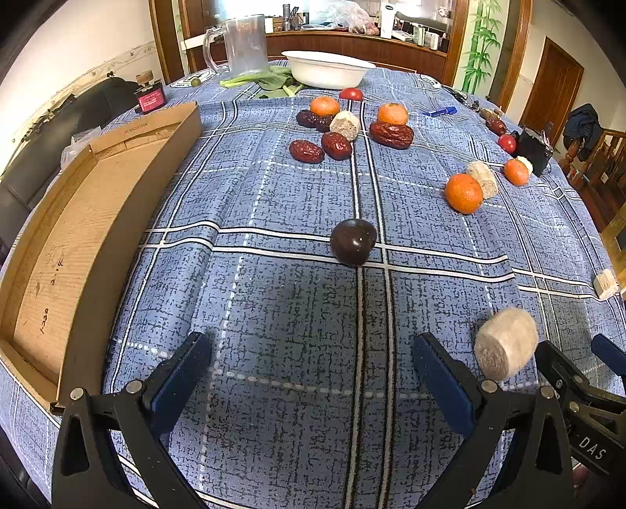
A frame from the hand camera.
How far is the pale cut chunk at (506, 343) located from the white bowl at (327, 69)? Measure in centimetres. The distance is about 36.8 cm.
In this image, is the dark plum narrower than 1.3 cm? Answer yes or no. No.
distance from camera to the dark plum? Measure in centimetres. 12.4 cm or so.
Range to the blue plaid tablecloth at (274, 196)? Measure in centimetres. About 16.6 cm from the camera.
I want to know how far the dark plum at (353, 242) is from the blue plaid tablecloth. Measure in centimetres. Looks like 7.4 cm.
